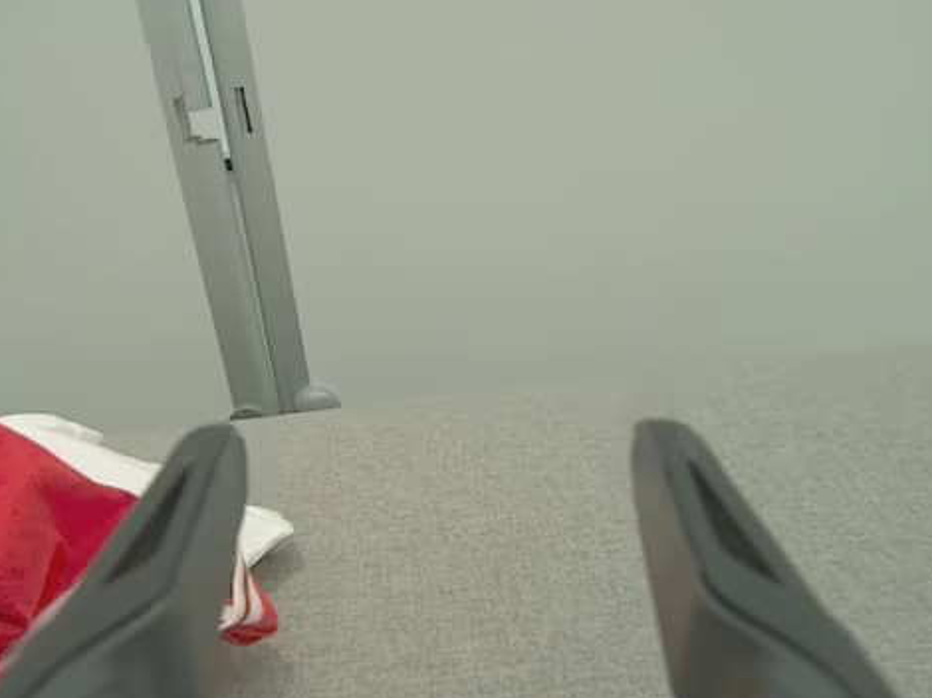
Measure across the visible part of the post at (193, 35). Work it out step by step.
Real span ≈ 7.7 cm
Endpoints: (146, 46), (245, 25)
Apparent span = √((245 − 146)² + (46 − 25)²) = 101 px
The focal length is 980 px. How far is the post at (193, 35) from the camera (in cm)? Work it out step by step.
Distance = focal length × real span ÷ apparent span = 980 × 7.7 ÷ 101 = 74.7 cm
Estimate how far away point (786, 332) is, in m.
0.84
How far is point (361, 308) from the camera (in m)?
0.84
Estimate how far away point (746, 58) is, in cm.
75.8
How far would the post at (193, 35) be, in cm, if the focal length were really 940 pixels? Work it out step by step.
Distance = focal length × real span ÷ apparent span = 940 × 7.7 ÷ 101 = 71.7 cm
